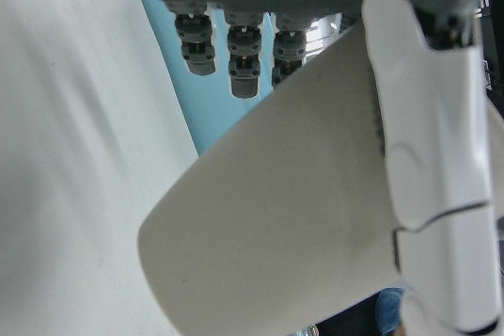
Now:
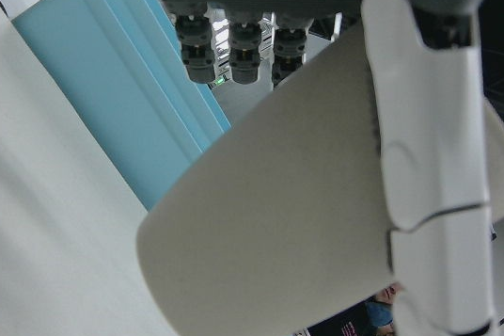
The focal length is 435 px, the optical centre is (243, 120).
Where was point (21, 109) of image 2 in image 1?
[132, 67]
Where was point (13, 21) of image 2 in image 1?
out of view
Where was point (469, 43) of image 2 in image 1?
on the gripper
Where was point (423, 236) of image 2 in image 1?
moved
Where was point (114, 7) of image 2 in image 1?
out of view
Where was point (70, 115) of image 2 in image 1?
[166, 83]
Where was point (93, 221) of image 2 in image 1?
[170, 187]
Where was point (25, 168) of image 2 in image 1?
[128, 121]
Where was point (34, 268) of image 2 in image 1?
[121, 215]
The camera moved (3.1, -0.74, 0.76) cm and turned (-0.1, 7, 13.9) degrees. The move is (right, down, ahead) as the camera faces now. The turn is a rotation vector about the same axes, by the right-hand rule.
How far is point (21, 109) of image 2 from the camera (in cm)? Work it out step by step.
Same point in image 1: (132, 67)
Lens distortion: small
With the camera's turn undone = (132, 67) rotated by (0.1, -7, -13.9) degrees = (64, 100)
Disparity in x = 64 - 21 = 43 px
Pixels from centre = 64 - 243 = -179 px
Depth = (focal length * move right - pixels from centre * move ahead) / disparity = (435 * 3.1 - (-179) * 0.76) / 43 = (1348.5 - (-136.04)) / 43 = 1484.54 / 43 = 34.5 cm
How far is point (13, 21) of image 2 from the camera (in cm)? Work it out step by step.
Same point in image 1: out of view, so can't triangulate
Estimated depth ≈ 43.0 cm
